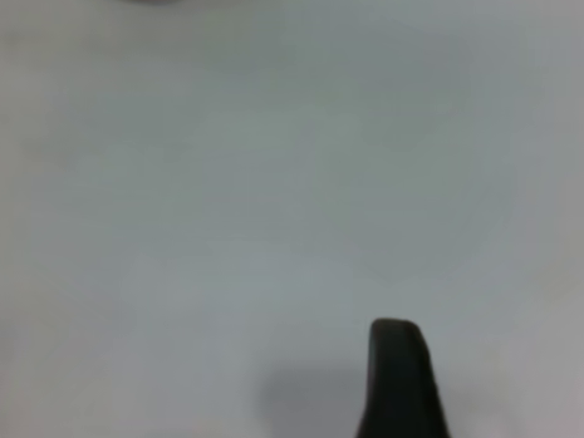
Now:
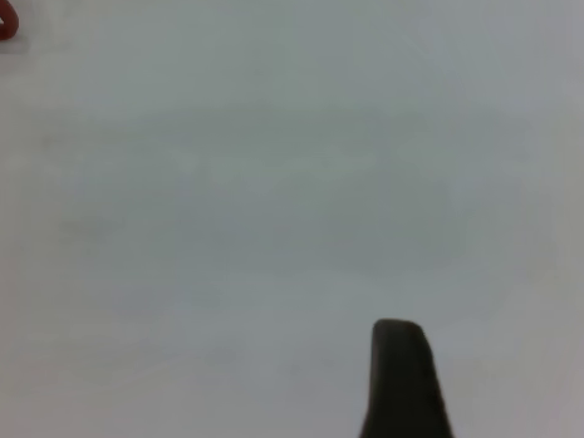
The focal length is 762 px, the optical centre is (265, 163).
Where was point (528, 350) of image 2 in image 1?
[524, 369]
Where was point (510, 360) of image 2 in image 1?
[503, 377]
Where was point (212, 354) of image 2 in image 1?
[184, 323]
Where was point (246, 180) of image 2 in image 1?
[250, 124]
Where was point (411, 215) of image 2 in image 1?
[428, 195]
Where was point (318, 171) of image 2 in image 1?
[333, 126]
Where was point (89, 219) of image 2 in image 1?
[64, 143]
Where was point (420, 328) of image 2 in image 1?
[414, 327]
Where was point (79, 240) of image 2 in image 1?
[50, 167]
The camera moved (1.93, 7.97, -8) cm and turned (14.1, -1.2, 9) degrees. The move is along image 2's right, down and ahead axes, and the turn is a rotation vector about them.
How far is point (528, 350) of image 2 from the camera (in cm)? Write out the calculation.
Same point in image 1: (524, 369)
Lens distortion: small
Corrected for the turn = (524, 369) rotated by (-14.1, 1.2, -9) degrees = (617, 540)
Shift in y = 540 - 350 = 190 px
Pixels from centre = 540 - 163 = 377 px
Depth = (focal length * move down - pixels from centre * move ahead) / shift = (762 * 7.97 - 377 * (-8)) / 190 = (6073.14 - (-3016)) / 190 = 9089.14 / 190 = 47.8 cm
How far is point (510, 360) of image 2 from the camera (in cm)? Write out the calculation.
Same point in image 1: (503, 377)
Lens distortion: small
Corrected for the turn = (503, 377) rotated by (-14.1, 1.2, -9) degrees = (596, 553)
Shift in y = 553 - 360 = 193 px
Pixels from centre = 553 - 163 = 390 px
Depth = (focal length * move down - pixels from centre * move ahead) / shift = (762 * 7.97 - 390 * (-8)) / 193 = (6073.14 - (-3120)) / 193 = 9193.14 / 193 = 47.6 cm
